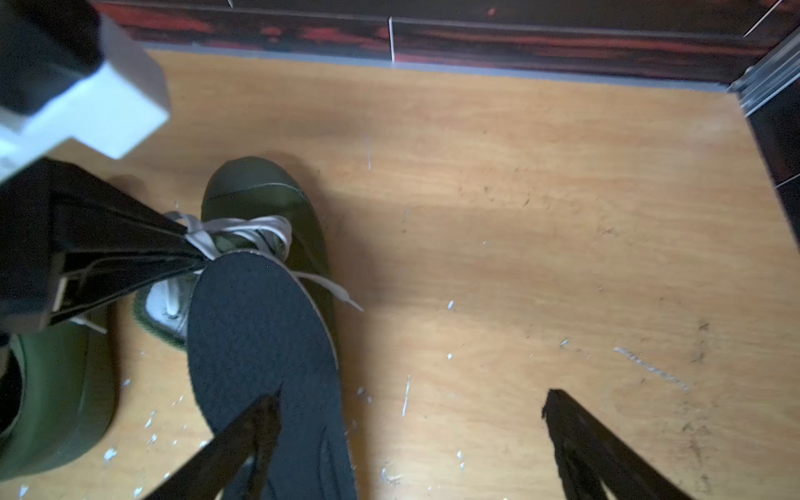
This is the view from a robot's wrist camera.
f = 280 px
How much space is there between your fingertips and the insole? (Unit: inches)
4.5 inches.
